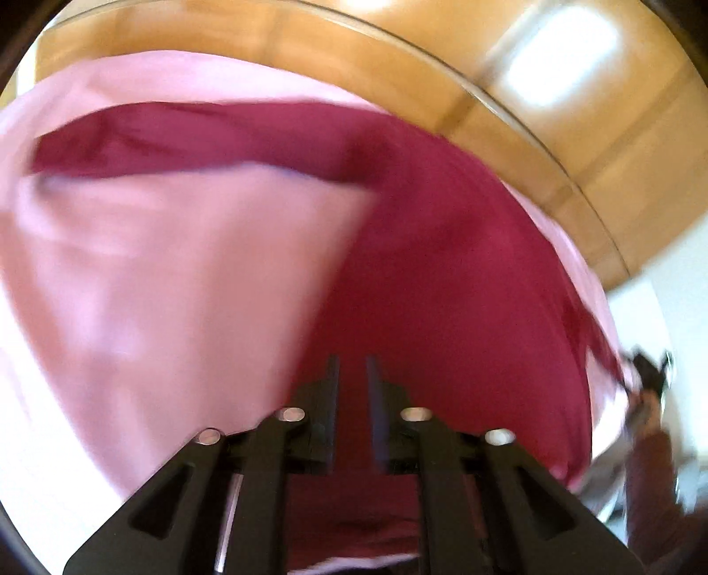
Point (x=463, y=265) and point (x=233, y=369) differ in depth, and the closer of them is point (x=233, y=369).
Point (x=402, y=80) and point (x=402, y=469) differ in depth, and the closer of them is point (x=402, y=469).
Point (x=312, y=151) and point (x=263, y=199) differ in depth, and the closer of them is point (x=263, y=199).
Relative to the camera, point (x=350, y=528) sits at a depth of 0.111 m.
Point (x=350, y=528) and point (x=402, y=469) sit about 0.094 m from each other.
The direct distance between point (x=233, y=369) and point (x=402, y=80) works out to 0.559 m.
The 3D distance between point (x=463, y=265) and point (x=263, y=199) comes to 0.187 m.
